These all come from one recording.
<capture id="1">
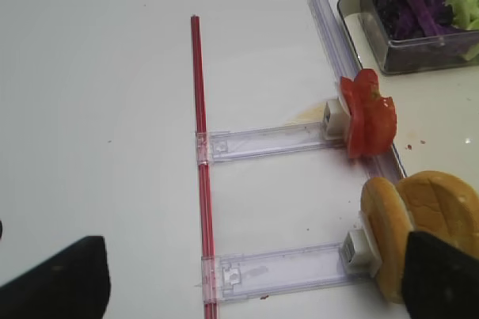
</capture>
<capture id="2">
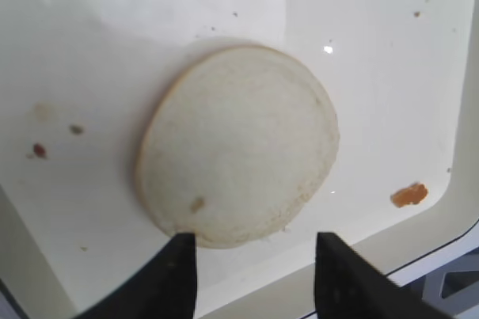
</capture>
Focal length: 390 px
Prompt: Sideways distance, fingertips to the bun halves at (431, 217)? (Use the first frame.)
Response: 5.0 in right.

